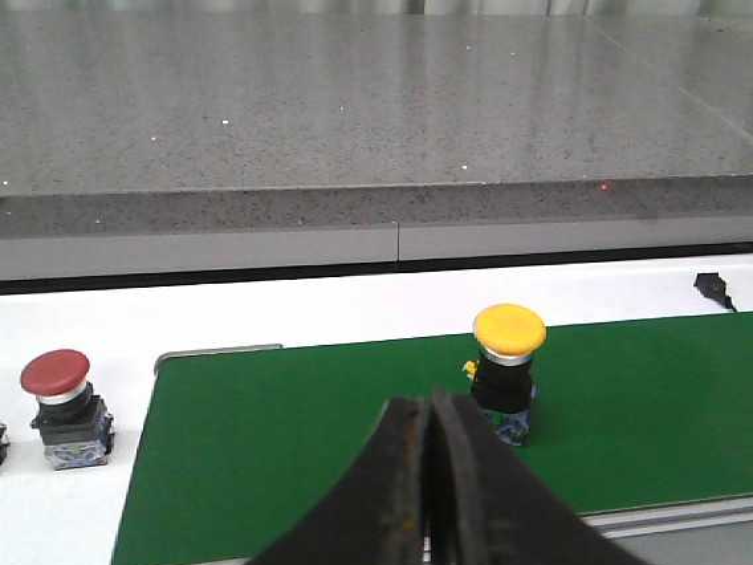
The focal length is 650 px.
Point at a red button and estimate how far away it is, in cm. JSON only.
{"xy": [57, 372], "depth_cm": 39.8}
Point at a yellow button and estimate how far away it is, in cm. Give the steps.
Pixel: (508, 328)
Edges: (473, 329), (545, 329)
Apparent span = 545 - 473 = 72 px
Physical span ≈ 3.6 cm
Distance = focal length × physical span / apparent span = 650 × 3.6 / 72 = 32.5 cm
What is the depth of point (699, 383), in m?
0.413
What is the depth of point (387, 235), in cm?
61.1
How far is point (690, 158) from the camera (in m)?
0.638
